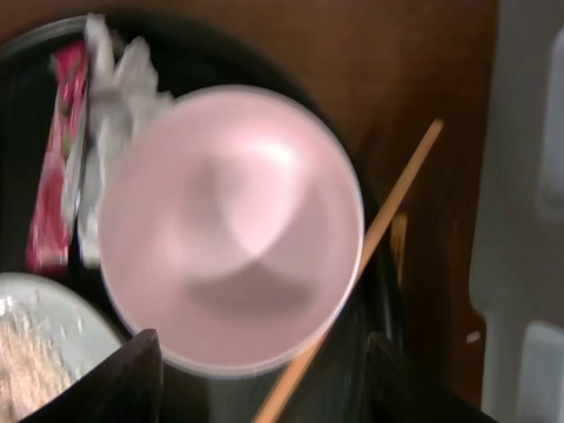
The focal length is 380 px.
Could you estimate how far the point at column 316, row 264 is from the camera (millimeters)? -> The camera is 197 millimeters from the point at column 316, row 264.
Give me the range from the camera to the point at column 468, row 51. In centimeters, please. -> Close to 19.9 centimeters.
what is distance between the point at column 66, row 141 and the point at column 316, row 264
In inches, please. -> Approximately 6.3 inches.
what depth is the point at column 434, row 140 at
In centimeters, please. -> 19.8 centimeters or so.
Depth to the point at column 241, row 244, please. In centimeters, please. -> Roughly 21.1 centimeters from the viewpoint.
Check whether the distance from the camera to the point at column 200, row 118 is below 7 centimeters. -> No
